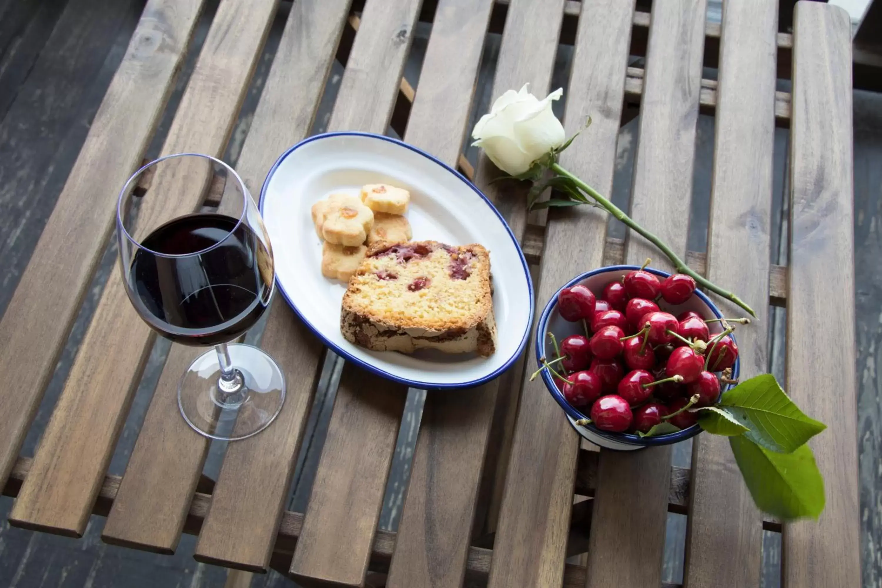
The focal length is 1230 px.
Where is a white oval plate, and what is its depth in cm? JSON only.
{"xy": [426, 217], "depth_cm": 99.7}
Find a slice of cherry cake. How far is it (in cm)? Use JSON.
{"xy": [422, 299], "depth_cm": 91.8}
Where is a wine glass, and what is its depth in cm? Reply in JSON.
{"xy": [204, 286], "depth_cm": 78.9}
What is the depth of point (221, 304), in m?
0.805
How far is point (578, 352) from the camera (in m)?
0.843
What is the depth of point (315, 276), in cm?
94.9
